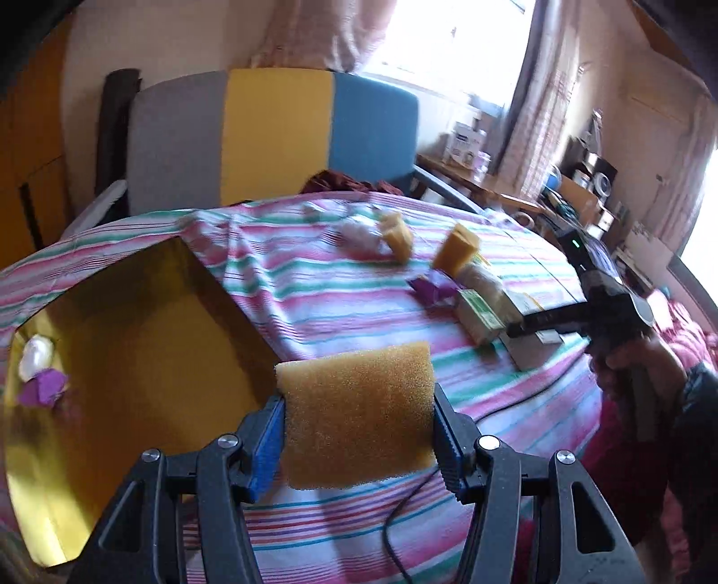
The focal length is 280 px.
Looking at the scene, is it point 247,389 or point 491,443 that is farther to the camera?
point 247,389

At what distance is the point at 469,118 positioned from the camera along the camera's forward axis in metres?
1.211

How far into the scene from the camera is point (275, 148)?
0.795 metres

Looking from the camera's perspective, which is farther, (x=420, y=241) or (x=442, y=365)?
(x=420, y=241)

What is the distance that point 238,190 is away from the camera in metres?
0.834

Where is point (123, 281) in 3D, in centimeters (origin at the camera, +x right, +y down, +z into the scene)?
(-28.4, -4.0, 24.4)

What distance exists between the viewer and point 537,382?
0.921 ft

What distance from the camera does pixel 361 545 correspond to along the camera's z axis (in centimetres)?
14.3

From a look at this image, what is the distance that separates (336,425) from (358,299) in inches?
9.28

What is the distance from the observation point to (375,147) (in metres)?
0.910

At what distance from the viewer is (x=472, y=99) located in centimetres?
113.0

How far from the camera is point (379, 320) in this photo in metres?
0.310

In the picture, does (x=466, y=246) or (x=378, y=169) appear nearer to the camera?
(x=466, y=246)

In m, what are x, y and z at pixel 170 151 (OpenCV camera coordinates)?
(-0.634, -0.552, 0.654)

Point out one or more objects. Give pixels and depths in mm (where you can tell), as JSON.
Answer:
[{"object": "yellow sponge", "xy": [360, 445], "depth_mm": 100}, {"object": "chair", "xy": [278, 135], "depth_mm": 773}, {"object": "purple packet", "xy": [43, 389]}, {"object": "cable", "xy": [387, 525]}, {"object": "striped tablecloth", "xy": [340, 309], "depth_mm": 310}, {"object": "open yellow bin", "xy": [142, 341], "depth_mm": 223}]

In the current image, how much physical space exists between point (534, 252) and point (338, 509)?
740mm

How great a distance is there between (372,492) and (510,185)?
5.736 ft

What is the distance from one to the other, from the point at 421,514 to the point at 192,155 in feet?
3.477
